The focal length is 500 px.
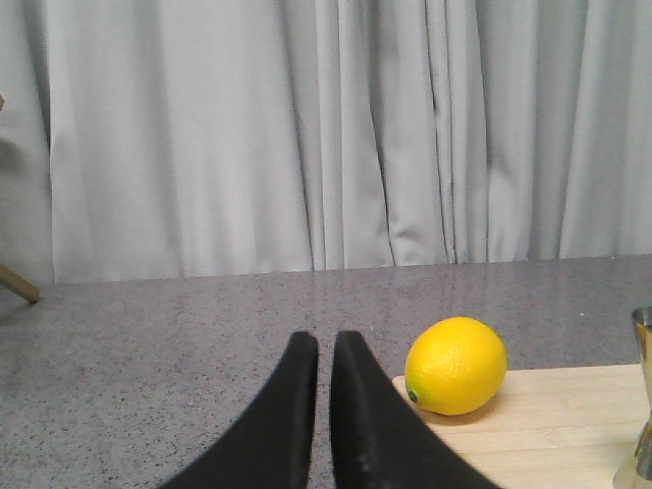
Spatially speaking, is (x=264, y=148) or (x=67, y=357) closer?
(x=67, y=357)

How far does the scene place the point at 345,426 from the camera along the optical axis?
86mm

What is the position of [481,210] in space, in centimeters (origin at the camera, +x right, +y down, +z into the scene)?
(23.4, -2.1, 76.2)

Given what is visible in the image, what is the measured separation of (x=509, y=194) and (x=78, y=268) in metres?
0.643

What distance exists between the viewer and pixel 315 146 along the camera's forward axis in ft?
2.380

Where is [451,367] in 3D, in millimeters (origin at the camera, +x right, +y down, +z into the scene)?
(91, 104, 367)

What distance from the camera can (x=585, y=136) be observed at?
0.728 meters

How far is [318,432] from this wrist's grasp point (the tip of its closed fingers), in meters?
0.320

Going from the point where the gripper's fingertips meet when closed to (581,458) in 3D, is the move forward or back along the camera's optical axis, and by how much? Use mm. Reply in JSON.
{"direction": "forward", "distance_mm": 227}

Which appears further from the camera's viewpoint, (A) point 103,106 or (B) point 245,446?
(A) point 103,106

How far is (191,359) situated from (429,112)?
446 mm

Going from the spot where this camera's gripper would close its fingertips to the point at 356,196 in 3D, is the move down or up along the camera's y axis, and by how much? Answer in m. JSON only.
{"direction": "up", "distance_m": 0.074}

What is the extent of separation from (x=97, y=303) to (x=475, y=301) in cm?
49.3

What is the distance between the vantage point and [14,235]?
712mm

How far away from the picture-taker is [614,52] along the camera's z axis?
71.0 centimetres

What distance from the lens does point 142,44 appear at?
66.9cm

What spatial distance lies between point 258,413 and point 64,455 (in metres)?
0.394

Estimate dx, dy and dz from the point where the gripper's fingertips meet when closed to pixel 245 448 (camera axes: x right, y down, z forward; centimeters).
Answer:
(-1.1, -0.2, -4.7)

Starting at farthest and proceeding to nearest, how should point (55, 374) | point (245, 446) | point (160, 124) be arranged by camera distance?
point (160, 124), point (55, 374), point (245, 446)

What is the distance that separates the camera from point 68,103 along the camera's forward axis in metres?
0.658

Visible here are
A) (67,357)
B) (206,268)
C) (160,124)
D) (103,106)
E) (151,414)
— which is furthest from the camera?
(206,268)

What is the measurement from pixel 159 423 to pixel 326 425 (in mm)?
140

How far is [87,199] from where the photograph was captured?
2.291 feet

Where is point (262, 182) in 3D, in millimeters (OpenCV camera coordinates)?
(-92, -59, 718)

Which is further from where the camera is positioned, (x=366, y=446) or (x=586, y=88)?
(x=586, y=88)

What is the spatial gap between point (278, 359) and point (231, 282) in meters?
0.232

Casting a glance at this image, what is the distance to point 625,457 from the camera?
13.47 inches
